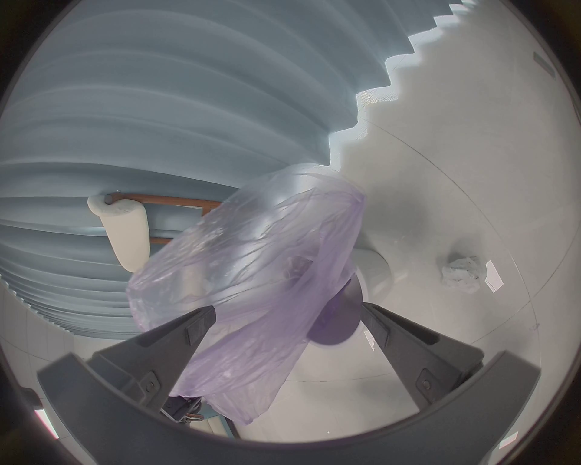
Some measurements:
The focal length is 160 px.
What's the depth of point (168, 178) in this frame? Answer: 42.2cm
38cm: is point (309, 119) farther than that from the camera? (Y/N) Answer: Y
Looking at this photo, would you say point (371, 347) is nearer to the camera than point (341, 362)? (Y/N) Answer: Y
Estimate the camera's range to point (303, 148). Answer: 47.3cm
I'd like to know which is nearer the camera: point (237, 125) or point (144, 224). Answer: point (237, 125)
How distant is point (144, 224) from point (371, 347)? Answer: 91.2cm
